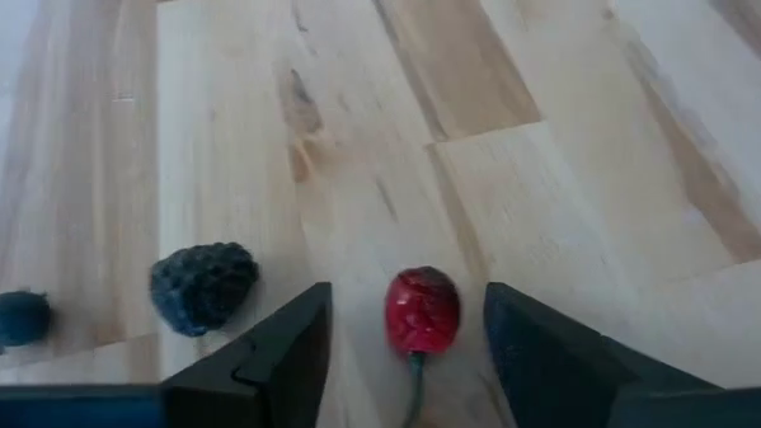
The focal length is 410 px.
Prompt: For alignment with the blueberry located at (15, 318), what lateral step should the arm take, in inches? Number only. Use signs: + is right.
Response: -4.1

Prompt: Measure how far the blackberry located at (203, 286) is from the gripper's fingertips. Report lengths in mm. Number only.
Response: 54

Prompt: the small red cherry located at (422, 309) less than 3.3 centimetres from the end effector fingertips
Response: Yes.

